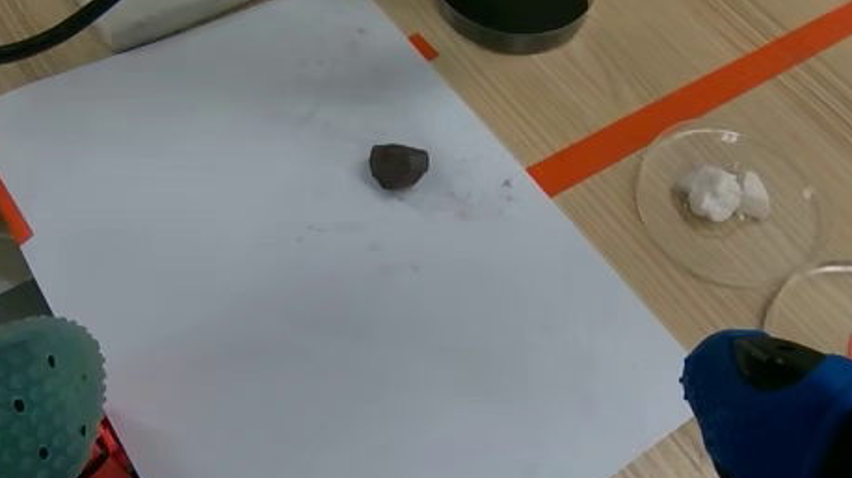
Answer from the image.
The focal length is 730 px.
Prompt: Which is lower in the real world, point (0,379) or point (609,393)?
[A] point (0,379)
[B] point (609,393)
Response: B

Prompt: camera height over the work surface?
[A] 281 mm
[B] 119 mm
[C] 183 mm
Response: A

